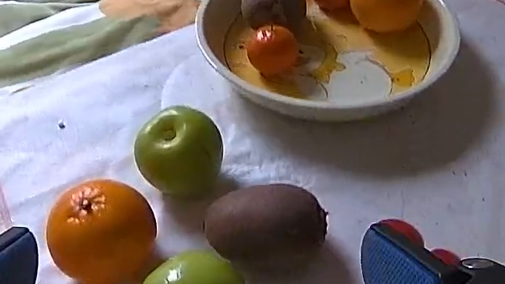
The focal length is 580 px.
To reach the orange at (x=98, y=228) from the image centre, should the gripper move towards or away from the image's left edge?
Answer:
Towards.
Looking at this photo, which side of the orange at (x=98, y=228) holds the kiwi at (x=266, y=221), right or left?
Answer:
Right.
